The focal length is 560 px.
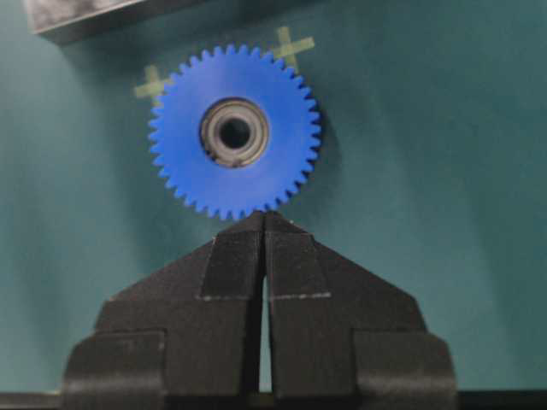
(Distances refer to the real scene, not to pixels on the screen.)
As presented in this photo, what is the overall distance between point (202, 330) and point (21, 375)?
10.33 inches

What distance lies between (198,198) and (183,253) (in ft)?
0.122

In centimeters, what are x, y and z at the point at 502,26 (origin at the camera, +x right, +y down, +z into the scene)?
(11.3, -9.1, 27.0)

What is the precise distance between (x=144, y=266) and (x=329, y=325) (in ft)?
0.731

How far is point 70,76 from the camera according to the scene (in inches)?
11.44

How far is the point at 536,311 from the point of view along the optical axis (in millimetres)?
275

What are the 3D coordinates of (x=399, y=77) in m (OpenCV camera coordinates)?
(0.064, -0.067, 0.276)

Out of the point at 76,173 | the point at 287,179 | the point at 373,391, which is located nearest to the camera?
the point at 373,391

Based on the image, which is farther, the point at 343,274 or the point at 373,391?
the point at 343,274

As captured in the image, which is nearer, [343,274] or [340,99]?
[343,274]

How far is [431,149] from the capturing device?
276 mm

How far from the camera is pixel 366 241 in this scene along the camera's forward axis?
280 mm

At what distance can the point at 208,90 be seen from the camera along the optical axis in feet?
0.873

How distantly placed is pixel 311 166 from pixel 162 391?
0.632 feet

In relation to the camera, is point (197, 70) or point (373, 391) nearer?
point (373, 391)

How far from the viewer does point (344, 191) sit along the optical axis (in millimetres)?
280

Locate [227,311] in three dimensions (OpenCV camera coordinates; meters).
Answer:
(-0.007, 0.016, 0.091)

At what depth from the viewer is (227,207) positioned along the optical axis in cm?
26.6

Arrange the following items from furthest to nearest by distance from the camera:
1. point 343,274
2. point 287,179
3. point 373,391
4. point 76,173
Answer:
point 76,173 > point 287,179 > point 343,274 > point 373,391

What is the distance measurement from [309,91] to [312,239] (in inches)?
6.66

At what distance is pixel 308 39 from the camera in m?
0.279

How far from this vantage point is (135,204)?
290mm

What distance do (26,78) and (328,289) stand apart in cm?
25.6
